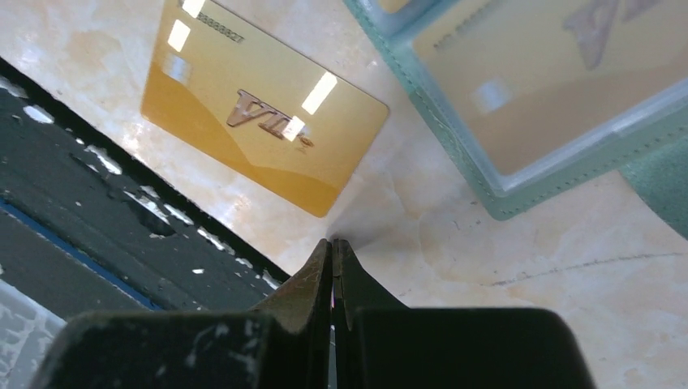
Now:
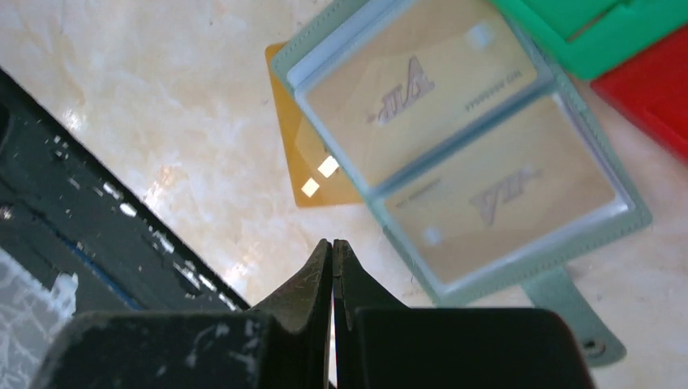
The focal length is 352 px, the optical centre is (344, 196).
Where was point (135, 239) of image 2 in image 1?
[62, 161]
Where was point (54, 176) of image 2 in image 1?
out of view
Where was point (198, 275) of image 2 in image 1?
[163, 204]
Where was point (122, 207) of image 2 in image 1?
[28, 111]
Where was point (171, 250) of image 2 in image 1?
[118, 172]
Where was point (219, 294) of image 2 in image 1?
[198, 229]
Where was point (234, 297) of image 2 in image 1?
[219, 233]
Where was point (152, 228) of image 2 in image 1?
[82, 142]
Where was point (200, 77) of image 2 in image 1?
out of view
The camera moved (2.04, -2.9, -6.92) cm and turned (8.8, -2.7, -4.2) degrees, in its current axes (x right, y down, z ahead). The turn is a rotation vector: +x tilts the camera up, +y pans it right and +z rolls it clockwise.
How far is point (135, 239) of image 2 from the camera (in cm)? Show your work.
Same point in image 1: (62, 161)
Lens distortion: small
With the camera's turn undone = (62, 161) rotated by (-8.8, 2.7, 4.2) degrees = (91, 196)
Parallax in x = 91 - 135 = -44 px
Pixels from centre = 91 - 344 = -253 px
Depth = (focal length · move right - pixels from centre · move ahead) / parallax = (352 · 2.04 - (-253) · (-6.92)) / (-44) = (718.08 - 1750.76) / (-44) = -1032.68 / (-44) = 23.5 cm
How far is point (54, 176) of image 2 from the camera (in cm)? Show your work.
Same point in image 1: out of view, so can't triangulate
Depth by eye ≈ 23.4 cm
